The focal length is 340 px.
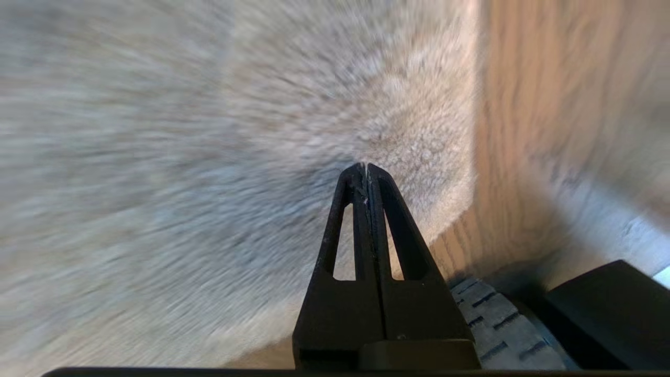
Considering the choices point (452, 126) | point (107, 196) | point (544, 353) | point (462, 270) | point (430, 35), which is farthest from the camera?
point (462, 270)

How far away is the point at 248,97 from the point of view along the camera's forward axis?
0.334 feet

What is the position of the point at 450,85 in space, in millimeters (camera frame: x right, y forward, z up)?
(49, 146, 46)

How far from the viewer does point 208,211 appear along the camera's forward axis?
119mm

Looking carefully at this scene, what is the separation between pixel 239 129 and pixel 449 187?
0.133 m

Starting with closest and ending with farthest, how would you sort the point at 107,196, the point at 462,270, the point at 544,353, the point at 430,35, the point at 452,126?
the point at 107,196
the point at 430,35
the point at 452,126
the point at 544,353
the point at 462,270

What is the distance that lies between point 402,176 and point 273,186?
0.067 meters

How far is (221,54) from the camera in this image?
9.2 cm

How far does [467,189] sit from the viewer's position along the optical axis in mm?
211

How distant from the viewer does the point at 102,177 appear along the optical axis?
0.094 meters

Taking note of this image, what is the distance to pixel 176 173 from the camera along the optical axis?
0.104m

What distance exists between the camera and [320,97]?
0.114 metres

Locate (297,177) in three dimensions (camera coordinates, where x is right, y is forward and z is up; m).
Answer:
(-0.015, 0.130, 0.006)

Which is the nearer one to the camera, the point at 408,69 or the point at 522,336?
the point at 408,69

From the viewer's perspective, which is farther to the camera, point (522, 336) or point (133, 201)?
point (522, 336)

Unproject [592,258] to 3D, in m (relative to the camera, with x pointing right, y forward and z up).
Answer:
(0.351, 0.463, -0.091)

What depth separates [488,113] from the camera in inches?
6.96

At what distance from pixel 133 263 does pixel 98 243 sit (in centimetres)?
1.4

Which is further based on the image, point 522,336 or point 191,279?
point 522,336

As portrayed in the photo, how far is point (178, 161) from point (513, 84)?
0.162 meters

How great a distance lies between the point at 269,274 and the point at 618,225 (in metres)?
0.468

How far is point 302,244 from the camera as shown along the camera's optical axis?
6.13 inches

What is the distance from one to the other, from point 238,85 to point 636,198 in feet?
1.564
